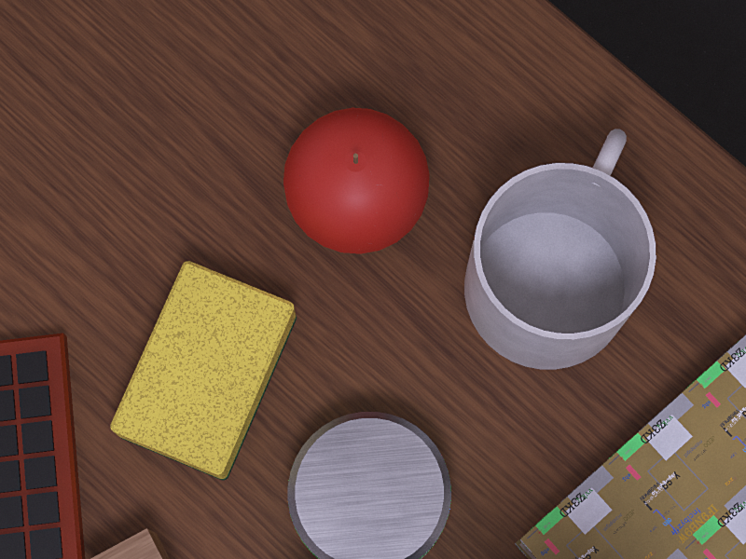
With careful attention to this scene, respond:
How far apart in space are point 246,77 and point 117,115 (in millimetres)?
77

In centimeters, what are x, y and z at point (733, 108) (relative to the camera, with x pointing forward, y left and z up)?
(144.3, -32.1, 15.2)

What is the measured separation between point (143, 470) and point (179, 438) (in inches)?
1.66

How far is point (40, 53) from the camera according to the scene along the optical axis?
3.039ft

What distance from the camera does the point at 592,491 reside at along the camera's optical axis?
838 millimetres

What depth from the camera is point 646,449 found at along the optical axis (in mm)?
843

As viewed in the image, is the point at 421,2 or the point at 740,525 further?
the point at 421,2

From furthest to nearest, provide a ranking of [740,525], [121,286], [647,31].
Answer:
[647,31] > [121,286] > [740,525]

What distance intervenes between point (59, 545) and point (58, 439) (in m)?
0.06

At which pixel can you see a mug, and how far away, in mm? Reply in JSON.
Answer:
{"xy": [559, 262], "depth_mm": 895}

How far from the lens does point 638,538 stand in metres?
0.83

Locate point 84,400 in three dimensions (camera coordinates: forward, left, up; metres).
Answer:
(0.882, 0.157, -0.066)

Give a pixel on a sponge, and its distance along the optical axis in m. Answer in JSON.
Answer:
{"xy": [204, 370], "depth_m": 0.852}

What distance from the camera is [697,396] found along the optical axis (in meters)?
0.85

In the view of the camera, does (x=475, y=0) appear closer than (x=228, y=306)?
No

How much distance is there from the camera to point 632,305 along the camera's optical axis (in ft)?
2.63

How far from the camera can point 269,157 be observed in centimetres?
91.2

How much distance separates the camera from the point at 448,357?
0.89 m

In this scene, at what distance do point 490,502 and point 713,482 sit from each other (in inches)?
4.67
